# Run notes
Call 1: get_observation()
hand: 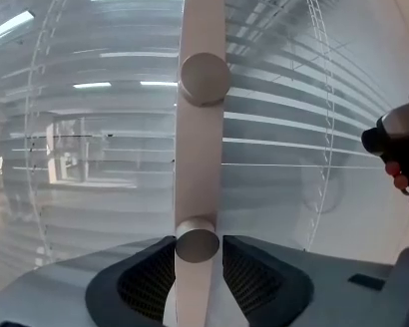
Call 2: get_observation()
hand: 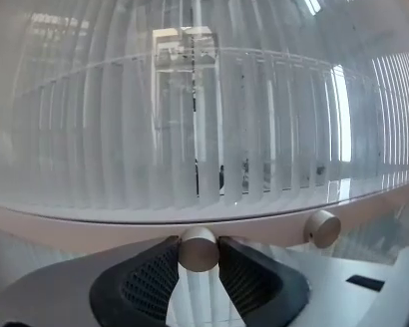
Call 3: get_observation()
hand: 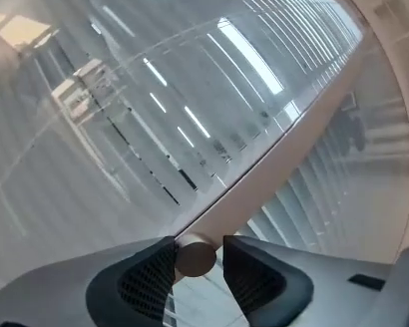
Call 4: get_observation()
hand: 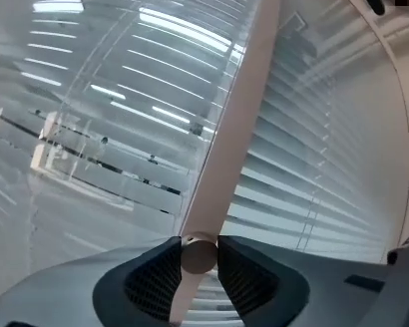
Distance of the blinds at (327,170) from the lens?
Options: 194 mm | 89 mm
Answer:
194 mm
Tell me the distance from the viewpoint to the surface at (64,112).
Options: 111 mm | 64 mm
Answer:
111 mm
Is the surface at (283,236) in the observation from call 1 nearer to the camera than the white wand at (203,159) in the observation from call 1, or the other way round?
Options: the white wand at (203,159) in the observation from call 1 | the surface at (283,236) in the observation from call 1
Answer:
the white wand at (203,159) in the observation from call 1
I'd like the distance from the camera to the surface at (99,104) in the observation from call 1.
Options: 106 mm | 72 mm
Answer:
106 mm
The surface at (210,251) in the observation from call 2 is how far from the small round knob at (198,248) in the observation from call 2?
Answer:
8 mm.
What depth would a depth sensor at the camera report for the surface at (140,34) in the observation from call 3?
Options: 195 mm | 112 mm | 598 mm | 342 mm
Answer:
112 mm
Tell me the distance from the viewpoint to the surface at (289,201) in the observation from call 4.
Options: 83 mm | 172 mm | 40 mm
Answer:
172 mm
